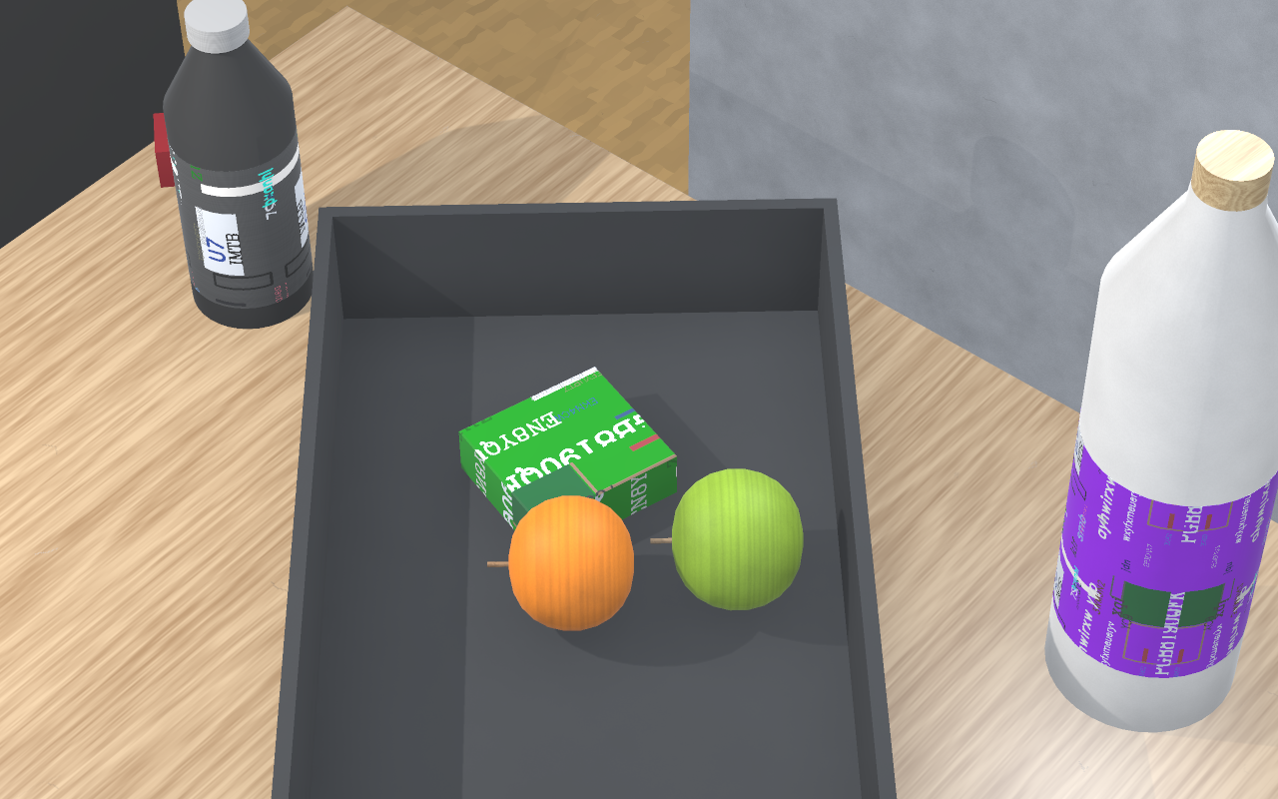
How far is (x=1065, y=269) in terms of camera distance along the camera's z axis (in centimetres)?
192.5

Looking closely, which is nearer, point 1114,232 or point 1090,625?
point 1090,625

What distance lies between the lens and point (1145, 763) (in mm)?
1316

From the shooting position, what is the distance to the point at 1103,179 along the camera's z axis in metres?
1.85

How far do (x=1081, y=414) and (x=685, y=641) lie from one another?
23.1cm

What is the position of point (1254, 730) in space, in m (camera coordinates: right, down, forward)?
(0.280, 0.151, 1.329)

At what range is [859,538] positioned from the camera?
1.31m

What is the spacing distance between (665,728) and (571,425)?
0.562 feet

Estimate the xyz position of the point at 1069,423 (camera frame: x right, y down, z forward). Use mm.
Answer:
(216, 12, 1461)

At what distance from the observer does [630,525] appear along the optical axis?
141.2 centimetres

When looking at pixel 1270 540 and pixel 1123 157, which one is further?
pixel 1123 157

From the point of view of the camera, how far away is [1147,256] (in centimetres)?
116.7

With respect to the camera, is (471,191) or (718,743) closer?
(718,743)

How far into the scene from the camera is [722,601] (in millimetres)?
1347

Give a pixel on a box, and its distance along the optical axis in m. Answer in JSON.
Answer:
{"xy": [569, 451], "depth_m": 1.408}

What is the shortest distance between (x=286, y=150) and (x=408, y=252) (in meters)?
0.08

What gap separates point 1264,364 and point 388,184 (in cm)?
58.3

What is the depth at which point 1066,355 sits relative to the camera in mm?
1975
